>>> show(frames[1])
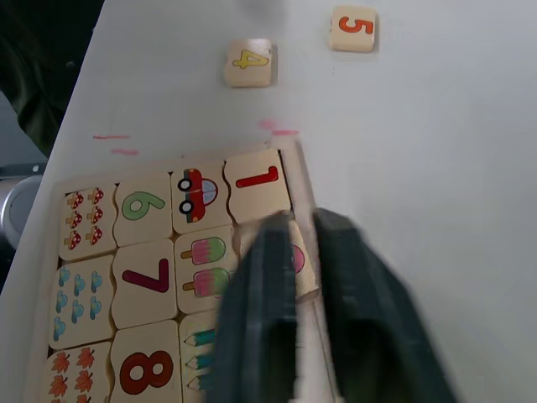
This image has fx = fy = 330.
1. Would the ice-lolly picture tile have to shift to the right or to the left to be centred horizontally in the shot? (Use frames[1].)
right
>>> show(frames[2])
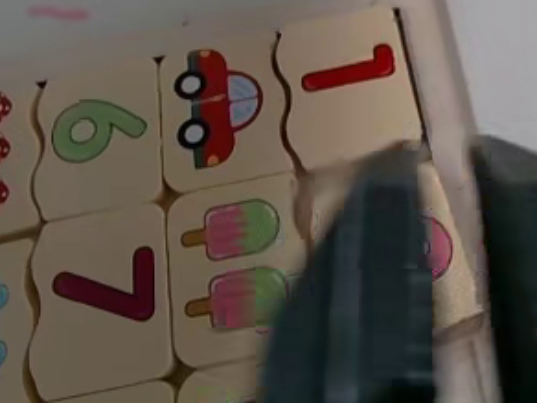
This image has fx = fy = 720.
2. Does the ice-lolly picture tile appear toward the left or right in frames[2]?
left
